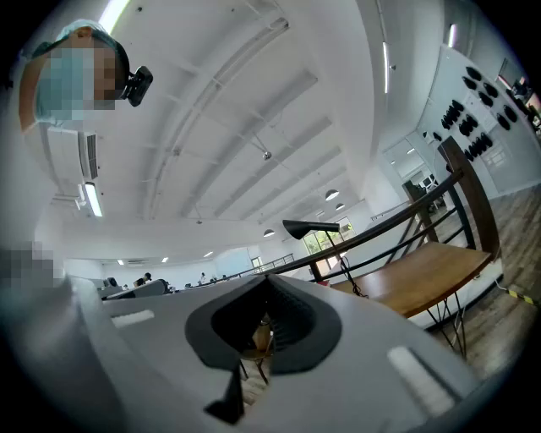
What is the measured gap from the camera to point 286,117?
2.30 metres

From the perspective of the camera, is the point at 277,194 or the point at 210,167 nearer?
the point at 210,167

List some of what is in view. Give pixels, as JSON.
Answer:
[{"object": "table", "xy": [419, 276]}]

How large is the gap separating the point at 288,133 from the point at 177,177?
2.86m

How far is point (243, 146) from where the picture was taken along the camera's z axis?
2.45 m

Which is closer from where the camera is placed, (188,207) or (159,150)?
(159,150)

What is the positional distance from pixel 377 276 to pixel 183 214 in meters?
4.96

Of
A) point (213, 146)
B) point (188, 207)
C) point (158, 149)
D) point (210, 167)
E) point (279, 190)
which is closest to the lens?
point (158, 149)

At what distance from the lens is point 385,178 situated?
7.663ft

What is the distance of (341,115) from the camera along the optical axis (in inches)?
78.12

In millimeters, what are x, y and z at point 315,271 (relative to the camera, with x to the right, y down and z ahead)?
(411, 516, 1038)

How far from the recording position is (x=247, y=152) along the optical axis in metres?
2.85

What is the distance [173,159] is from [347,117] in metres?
3.36

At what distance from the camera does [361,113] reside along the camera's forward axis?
1332 millimetres

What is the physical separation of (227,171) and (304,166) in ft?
8.23

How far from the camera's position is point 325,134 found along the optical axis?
301.1 cm

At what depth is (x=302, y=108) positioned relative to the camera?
7.186ft

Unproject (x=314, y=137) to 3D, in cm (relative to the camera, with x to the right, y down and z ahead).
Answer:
(117.9, -198.0, 291.8)
